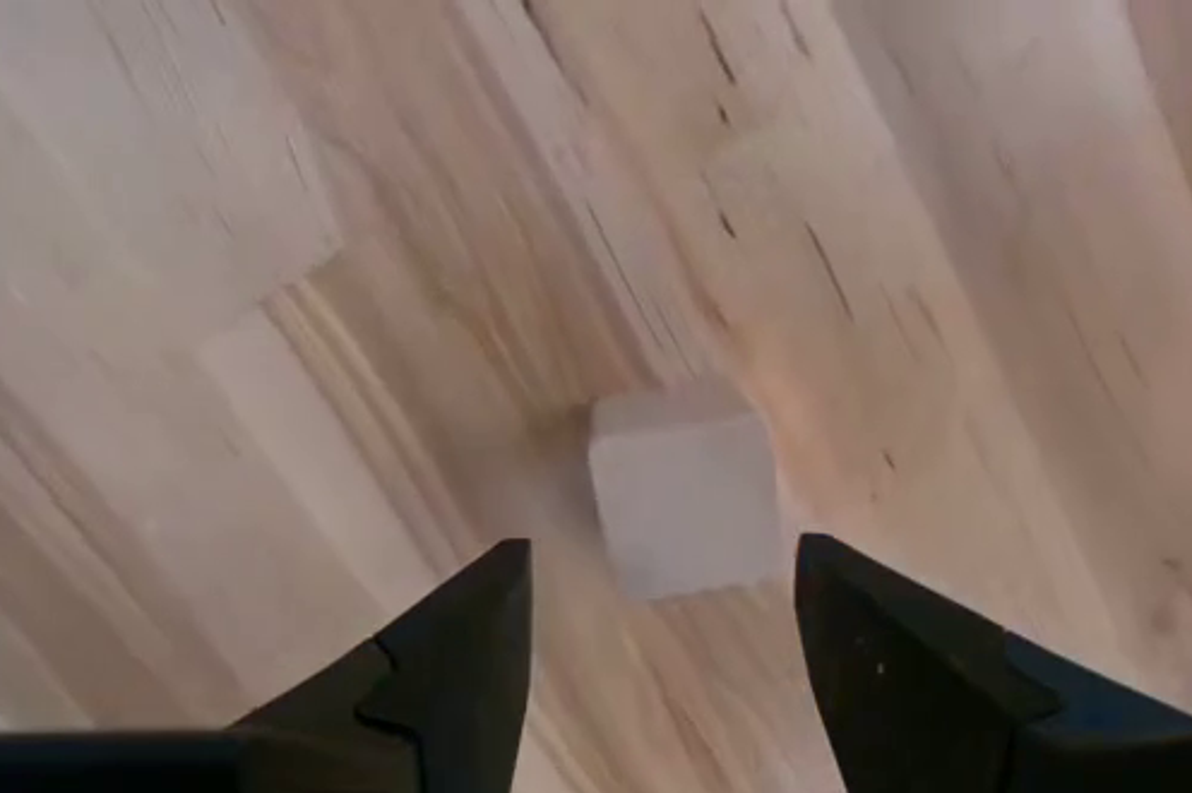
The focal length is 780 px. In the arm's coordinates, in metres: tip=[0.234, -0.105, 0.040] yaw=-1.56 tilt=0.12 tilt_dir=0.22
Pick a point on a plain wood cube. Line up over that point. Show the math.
Plain wood cube: at (683, 489)
Spot straight below the gripper: (666, 522)
Error right in the image ≈ 0.003 m
Error up in the image ≈ 0.006 m
Image right, in the arm's axes = (cos(yaw), sin(yaw)) = (cos(-1.56), sin(-1.56)) = (0.011, -1.000)
Image up, in the arm's axes = (-sin(yaw), cos(yaw)) = (1.000, 0.011)
Move = error right × image right + error up × image up = 0.003 × (0.011, -1.000) + 0.006 × (1.000, 0.011) = (0.006, -0.003) m
Goal = tip + move = (0.234, -0.105) + (0.006, -0.003) = (0.240, -0.108) m
Distance to move = √(0.006² + (-0.003)²) = 0.007 m
Lined up before the move (within 0.02 m)? 0.007 < 0.02, so yes
